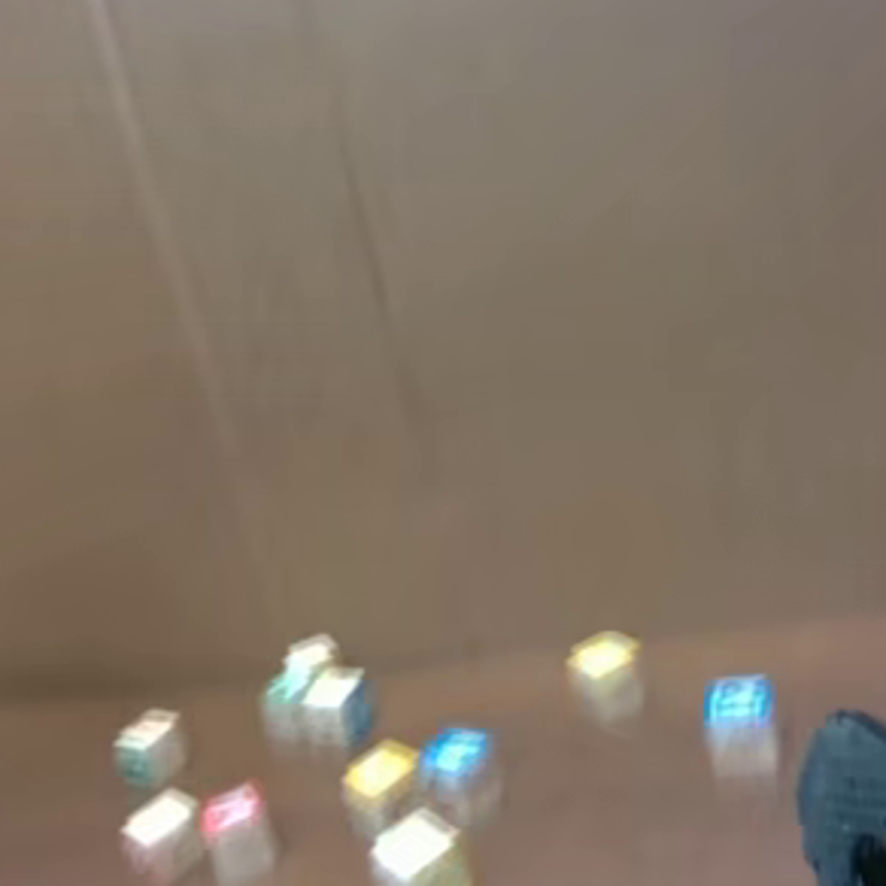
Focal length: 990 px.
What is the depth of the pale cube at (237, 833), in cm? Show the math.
Real span ≈ 4.3 cm
Edges: (225, 793), (251, 877)
Span in the image = √((251 - 225)² + (877 - 793)²) = 88 px
Distance from the camera = focal length · real span / span in the image = 990 · 4.3 / 88 = 48.4 cm
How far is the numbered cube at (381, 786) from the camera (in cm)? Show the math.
Real span ≈ 4.1 cm
Edges: (351, 809), (417, 761)
Span in the image = √((417 - 351)² + (809 - 761)²) = 82 px
Distance from the camera = focal length · real span / span in the image = 990 · 4.1 / 82 = 49.5 cm
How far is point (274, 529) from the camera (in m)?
0.696
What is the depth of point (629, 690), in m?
0.550
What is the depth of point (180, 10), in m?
0.618
